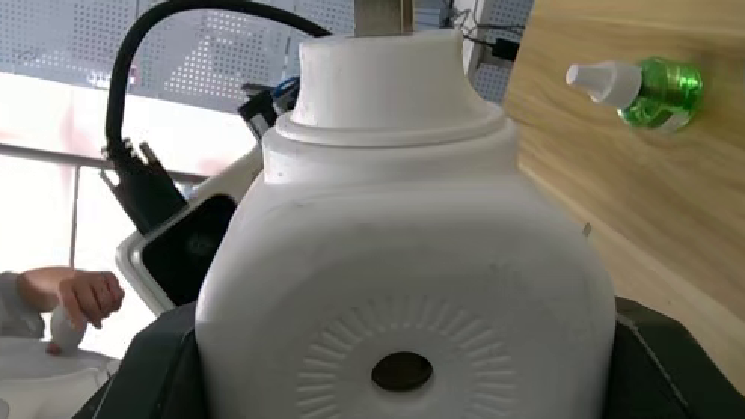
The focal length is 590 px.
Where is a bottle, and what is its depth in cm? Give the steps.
Location: (655, 92)
Opposite edges: (568, 83), (700, 98)
Size in the image = √((700 − 568)² + (98 − 83)²) = 133 px
Physical size ≈ 8.3 cm
Distance from the camera = focal length × physical size / size in the image = 590 × 8.3 / 133 = 36.8 cm
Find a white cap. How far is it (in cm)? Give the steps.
Location: (611, 82)
Opposite edges: (569, 85), (640, 85)
Size in the image = 640 − 569 = 71 px
Physical size ≈ 4.3 cm
Distance from the camera = focal length × physical size / size in the image = 590 × 4.3 / 71 = 35.7 cm
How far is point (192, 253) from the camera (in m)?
0.210
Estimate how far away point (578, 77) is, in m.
0.374
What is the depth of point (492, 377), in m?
0.078
